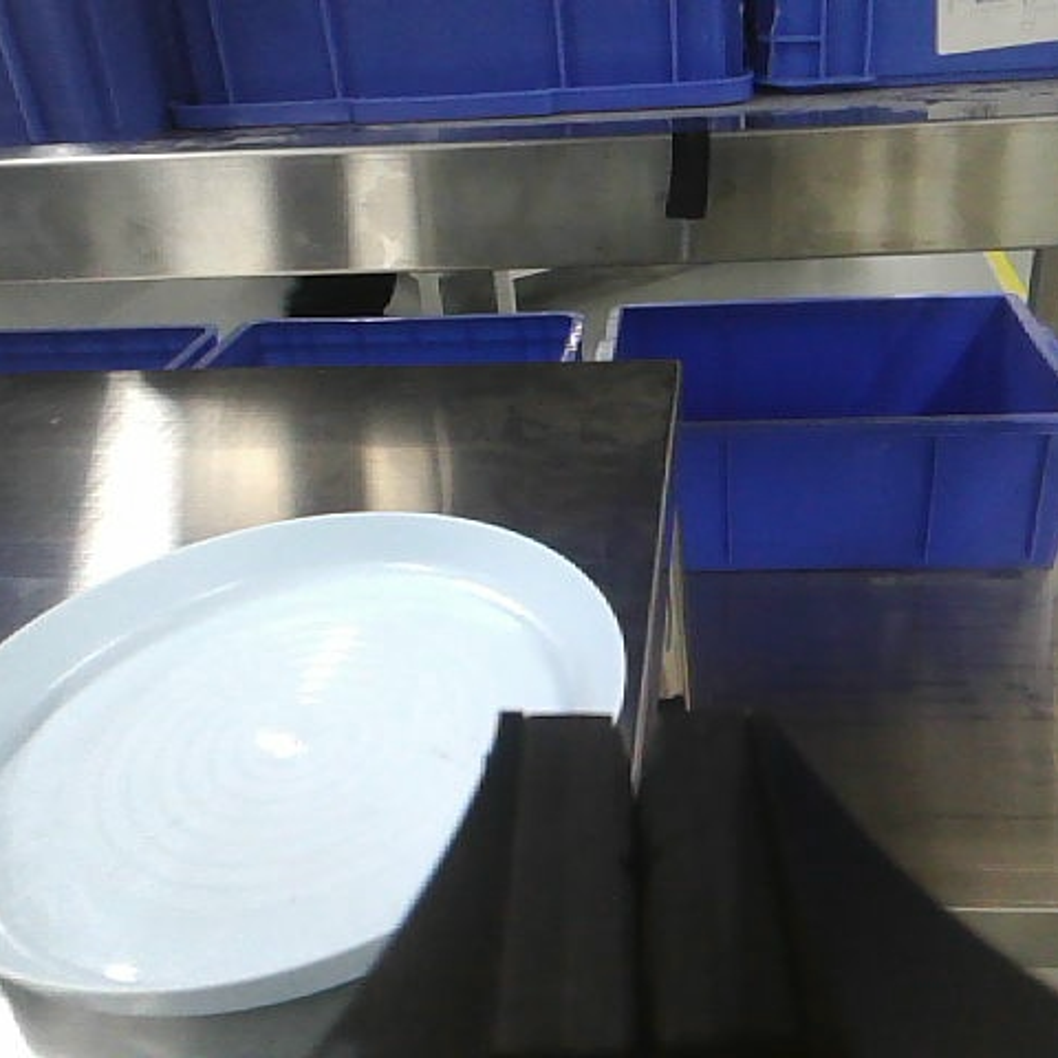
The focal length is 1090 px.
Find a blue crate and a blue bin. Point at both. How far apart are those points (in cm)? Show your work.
Blue crate: pixel (862, 430), depth ≈ 103.7 cm
Blue bin: pixel (274, 60), depth ≈ 66.3 cm
Offset across the image ≈ 47.7 cm
Depth offset = 103.7 - 66.3 = 37.4 cm
Total distance = sqrt(offset across the image^2 + depth offset^2) = sqrt(47.7^2 + 37.4^2) = 60.6 cm
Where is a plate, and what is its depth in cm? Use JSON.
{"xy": [201, 783], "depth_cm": 29.6}
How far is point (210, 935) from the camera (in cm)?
25.3
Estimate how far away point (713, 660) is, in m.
1.009
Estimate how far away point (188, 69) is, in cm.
67.6
